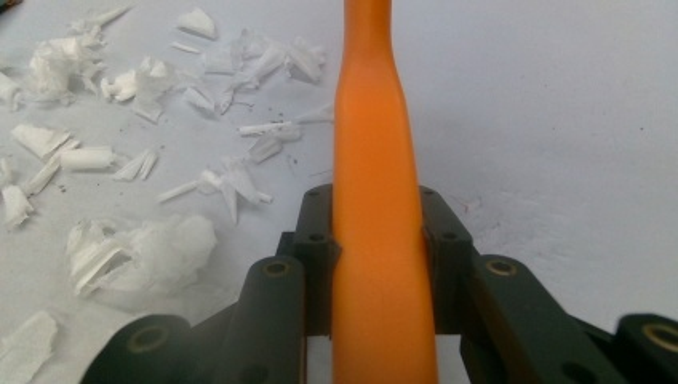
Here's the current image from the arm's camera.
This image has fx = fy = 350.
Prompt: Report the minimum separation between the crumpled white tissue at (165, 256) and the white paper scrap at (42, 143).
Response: around 0.050 m

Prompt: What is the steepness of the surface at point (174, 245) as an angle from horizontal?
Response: around 16°

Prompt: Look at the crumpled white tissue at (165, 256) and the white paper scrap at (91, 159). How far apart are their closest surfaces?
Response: around 0.029 m

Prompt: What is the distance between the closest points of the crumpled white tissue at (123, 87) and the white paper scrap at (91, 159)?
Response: around 0.033 m

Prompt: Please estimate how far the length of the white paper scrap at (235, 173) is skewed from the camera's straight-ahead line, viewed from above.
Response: around 31°

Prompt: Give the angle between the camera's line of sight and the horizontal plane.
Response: around 62°

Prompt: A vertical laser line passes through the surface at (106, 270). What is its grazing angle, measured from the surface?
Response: around 54°

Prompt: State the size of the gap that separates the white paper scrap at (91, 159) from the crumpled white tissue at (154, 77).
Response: around 0.023 m

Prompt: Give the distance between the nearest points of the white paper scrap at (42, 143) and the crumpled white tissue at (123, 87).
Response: around 0.028 m

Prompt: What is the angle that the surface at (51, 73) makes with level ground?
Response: around 11°

